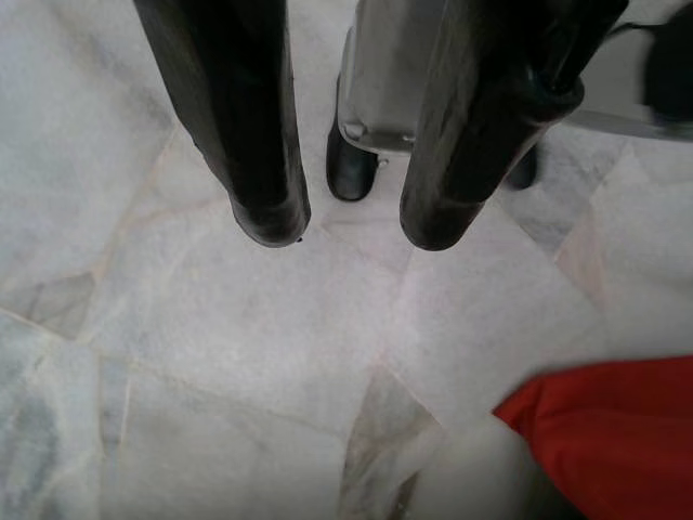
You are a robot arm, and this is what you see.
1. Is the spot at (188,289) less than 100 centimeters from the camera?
Yes
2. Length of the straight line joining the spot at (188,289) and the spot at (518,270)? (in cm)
About 48.2 centimeters apart.
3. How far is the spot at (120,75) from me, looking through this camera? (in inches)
That's 22.9 inches.
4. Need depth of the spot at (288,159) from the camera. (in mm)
The spot at (288,159) sits about 71 millimeters away.
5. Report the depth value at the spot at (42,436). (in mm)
Around 589 millimeters.
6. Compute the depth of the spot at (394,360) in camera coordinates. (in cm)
The depth is 63.0 centimeters.
